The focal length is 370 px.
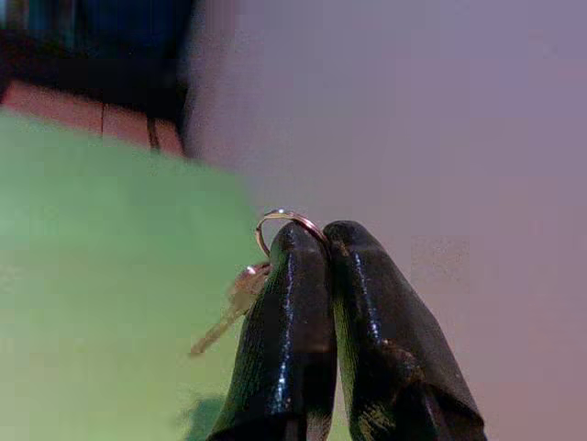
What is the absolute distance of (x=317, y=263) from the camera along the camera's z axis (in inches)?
2.96

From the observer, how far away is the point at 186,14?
0.899 meters

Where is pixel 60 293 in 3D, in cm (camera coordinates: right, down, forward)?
(-16.3, 5.4, 26.0)

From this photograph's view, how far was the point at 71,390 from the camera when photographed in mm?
215

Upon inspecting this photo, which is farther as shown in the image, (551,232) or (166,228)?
(166,228)

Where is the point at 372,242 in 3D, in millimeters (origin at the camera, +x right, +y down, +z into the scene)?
(17, 6, 82)

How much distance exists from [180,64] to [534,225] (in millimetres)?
869

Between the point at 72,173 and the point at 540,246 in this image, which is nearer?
the point at 540,246

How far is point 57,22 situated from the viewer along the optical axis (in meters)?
0.791

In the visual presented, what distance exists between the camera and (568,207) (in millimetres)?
177

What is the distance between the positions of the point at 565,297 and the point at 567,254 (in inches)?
0.77

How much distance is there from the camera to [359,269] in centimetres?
7.2

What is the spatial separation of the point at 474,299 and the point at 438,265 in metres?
0.030

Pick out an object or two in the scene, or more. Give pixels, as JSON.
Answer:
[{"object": "silver ring", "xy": [285, 215]}, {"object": "pale brass-gold key", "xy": [234, 309]}, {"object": "grey-lilac wall", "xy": [439, 120]}]

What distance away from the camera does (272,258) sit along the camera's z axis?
0.083m

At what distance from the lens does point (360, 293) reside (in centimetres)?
6.7

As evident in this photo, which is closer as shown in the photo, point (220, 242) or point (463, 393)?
point (463, 393)

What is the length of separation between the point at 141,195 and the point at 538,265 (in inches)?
13.97
